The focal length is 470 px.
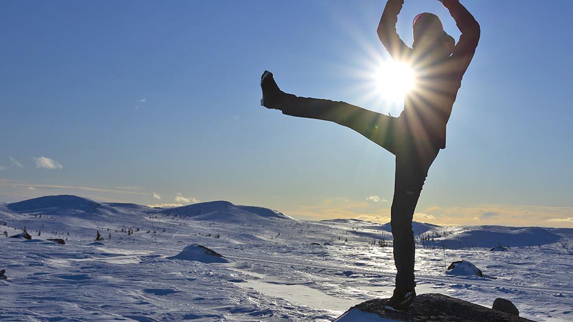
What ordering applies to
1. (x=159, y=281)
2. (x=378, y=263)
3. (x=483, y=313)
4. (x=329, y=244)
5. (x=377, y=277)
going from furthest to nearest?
(x=329, y=244) > (x=378, y=263) > (x=377, y=277) > (x=159, y=281) > (x=483, y=313)

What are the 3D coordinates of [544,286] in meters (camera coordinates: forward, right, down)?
(9.45, 5.60, 2.74)

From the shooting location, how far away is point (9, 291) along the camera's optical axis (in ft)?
24.3

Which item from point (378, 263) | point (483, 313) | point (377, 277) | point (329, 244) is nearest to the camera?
point (483, 313)

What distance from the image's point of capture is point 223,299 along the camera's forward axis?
24.5ft

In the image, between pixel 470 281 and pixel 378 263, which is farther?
pixel 378 263

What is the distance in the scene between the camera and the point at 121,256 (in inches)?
493

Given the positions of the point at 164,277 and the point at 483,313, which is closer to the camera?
the point at 483,313

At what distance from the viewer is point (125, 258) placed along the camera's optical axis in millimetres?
12150

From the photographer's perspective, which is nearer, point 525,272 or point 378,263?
point 525,272

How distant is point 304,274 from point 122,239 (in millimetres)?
8781

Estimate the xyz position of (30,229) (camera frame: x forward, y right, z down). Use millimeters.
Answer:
(20091, -9592, 2689)

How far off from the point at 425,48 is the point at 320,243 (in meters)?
19.3

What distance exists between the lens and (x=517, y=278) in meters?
10.7

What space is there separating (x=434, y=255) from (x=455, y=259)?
5.31 ft

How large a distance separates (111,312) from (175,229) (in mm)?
18269

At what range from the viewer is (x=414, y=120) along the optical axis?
2.85 metres

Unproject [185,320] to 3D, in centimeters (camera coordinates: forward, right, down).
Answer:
(618, -122, 200)

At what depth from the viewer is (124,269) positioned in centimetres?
1021

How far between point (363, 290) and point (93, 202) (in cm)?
2948

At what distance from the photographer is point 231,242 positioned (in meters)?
19.5

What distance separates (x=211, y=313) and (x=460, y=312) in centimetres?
438

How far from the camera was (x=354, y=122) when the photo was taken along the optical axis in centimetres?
287
